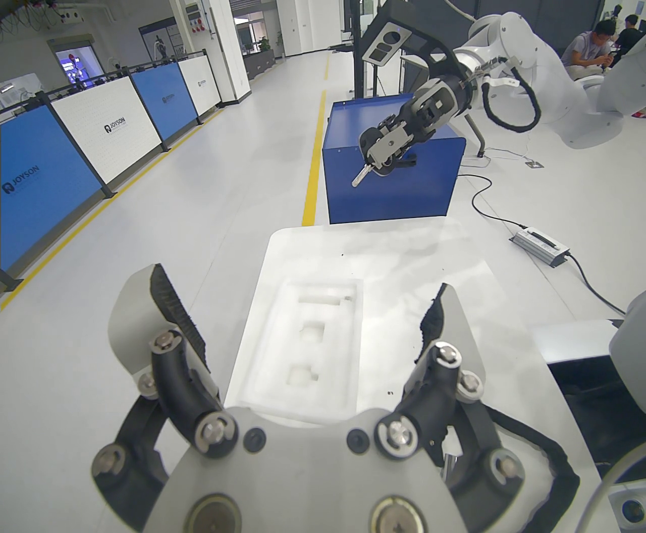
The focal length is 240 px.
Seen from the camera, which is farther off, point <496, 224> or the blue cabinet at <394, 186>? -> point <496, 224>
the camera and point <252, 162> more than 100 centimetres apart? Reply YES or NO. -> YES
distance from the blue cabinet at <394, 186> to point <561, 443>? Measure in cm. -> 70 centimetres
